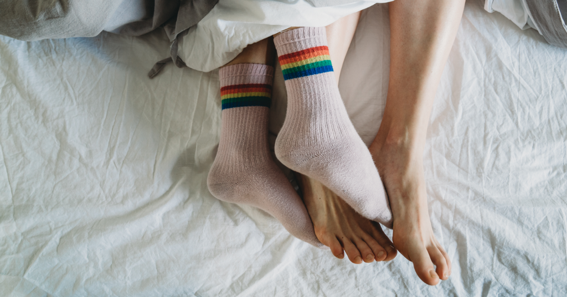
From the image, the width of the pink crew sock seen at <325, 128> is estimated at 11 cm.
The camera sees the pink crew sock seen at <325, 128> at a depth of 53 cm.
